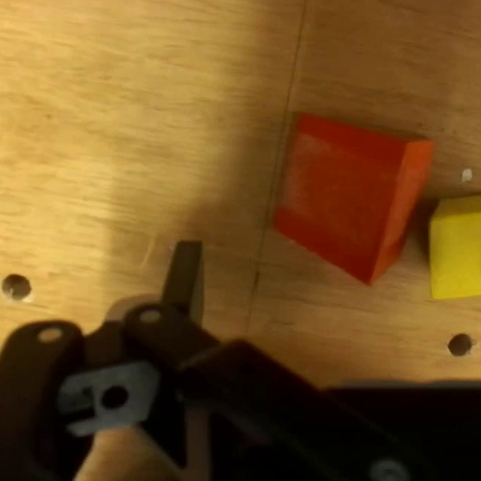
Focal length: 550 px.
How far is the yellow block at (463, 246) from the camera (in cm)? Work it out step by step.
True span ≈ 3.3 cm
Endpoints: (463, 196), (465, 298)
Span in pixels = sqrt((465 - 463)^2 + (298 - 196)^2) = 102 px
Distance from the camera = focal length * true span / span in pixels = 550 * 3.3 / 102 = 17.8 cm
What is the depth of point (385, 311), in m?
0.196
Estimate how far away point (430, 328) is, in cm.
19.9
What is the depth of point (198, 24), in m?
0.166
